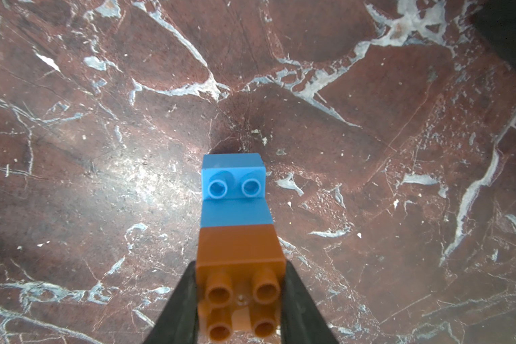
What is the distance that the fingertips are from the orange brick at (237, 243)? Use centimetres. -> 1.9 cm
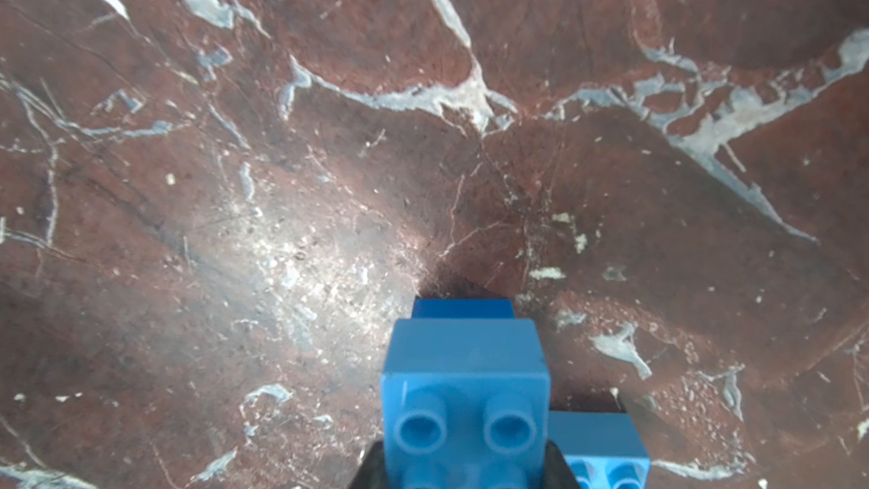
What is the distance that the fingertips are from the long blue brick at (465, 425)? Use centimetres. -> 2.3 cm
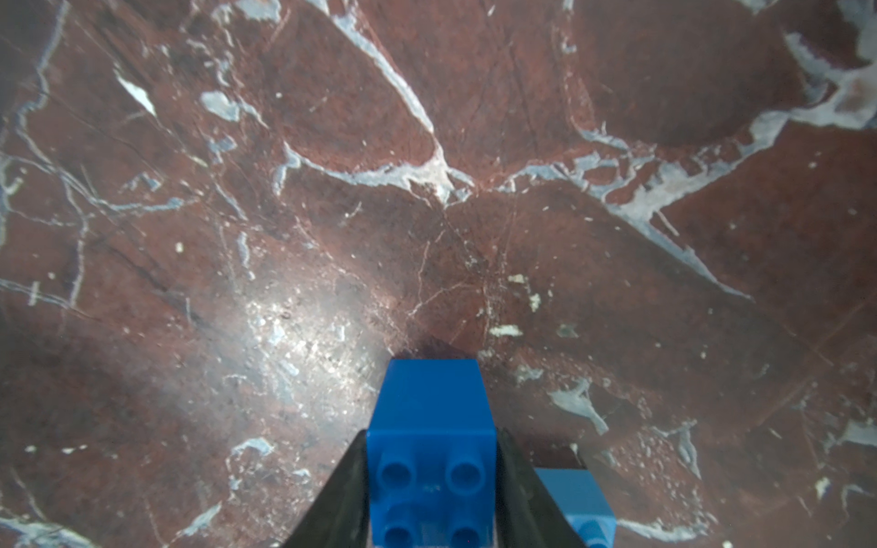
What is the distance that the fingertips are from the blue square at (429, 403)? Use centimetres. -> 1.7 cm
